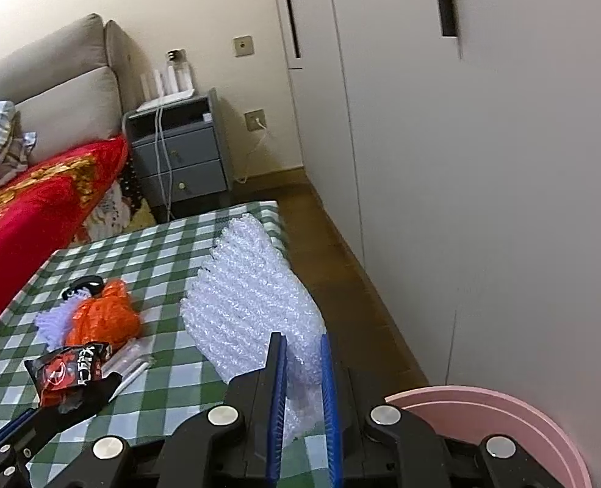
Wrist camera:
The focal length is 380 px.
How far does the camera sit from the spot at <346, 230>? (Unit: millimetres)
Looks like 1054 mm.
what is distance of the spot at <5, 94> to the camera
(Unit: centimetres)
The spot at <5, 94> sits about 107.0 cm away.
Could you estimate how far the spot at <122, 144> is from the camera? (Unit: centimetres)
About 118.5 cm.
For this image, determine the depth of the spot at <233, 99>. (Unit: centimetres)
It's roughly 154.1 cm from the lens.
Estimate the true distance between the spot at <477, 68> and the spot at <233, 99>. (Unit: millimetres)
About 1416 mm, straight-line.
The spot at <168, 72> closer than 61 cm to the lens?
no
